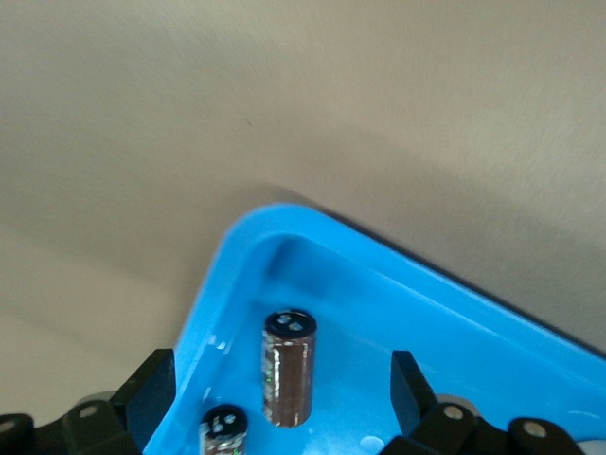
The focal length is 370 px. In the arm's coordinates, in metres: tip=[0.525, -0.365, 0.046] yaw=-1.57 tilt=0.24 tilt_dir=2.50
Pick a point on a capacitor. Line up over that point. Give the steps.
Capacitor: at (289, 332)
Spot straight below the gripper: (295, 330)
Gap right in the image: about -0.004 m
Gap up in the image: about -0.001 m
Image right, in the arm's axes = (cos(yaw), sin(yaw)) = (cos(-1.57), sin(-1.57)) = (0.001, -1.000)
Image up, in the arm's axes = (-sin(yaw), cos(yaw)) = (1.000, 0.001)
Move = gap right * image right + gap up * image up = -0.004 * (0.001, -1.000) + (-0.001) * (1.000, 0.001) = (-0.001, 0.004) m
Target = tip + move = (0.525, -0.365) + (-0.001, 0.004) = (0.524, -0.361) m
Length of the move = sqrt((-0.001)^2 + 0.004^2) = 0.004 m
Lined up before moving (within 0.02 m)? 0.004 < 0.02, so yes
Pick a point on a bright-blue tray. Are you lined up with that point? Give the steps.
Bright-blue tray: at (377, 302)
Spot straight below the gripper: (295, 330)
Gap right in the image: about 0.043 m
Gap up in the image: about 0.008 m
Image right, in the arm's axes = (cos(yaw), sin(yaw)) = (cos(-1.57), sin(-1.57)) = (0.001, -1.000)
Image up, in the arm's axes = (-sin(yaw), cos(yaw)) = (1.000, 0.001)
Move = gap right * image right + gap up * image up = 0.043 * (0.001, -1.000) + 0.008 * (1.000, 0.001) = (0.008, -0.043) m
Target = tip + move = (0.525, -0.365) + (0.008, -0.043) = (0.533, -0.408) m
Length of the move = sqrt(0.008^2 + (-0.043)^2) = 0.044 m
Lined up (within 0.02 m)? 0.044 >= 0.02, so no
